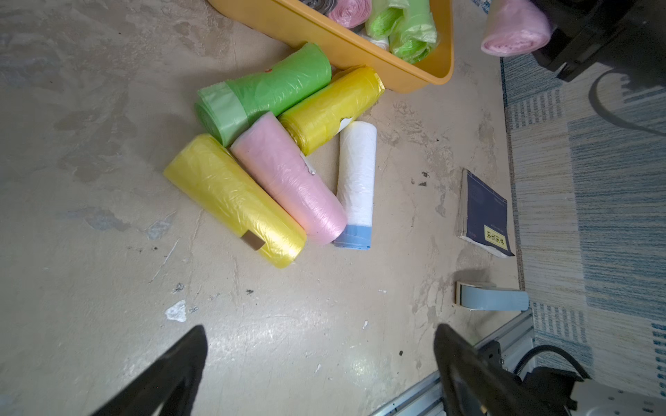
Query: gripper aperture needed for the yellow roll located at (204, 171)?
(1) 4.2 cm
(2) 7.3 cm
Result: 1
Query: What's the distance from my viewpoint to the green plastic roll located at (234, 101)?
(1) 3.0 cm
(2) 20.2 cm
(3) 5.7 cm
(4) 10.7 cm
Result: 2
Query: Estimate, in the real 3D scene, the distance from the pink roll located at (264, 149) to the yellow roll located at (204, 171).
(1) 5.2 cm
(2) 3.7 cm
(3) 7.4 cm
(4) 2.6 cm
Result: 1
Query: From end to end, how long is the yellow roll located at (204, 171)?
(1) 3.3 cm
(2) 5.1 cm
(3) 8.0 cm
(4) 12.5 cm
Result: 4
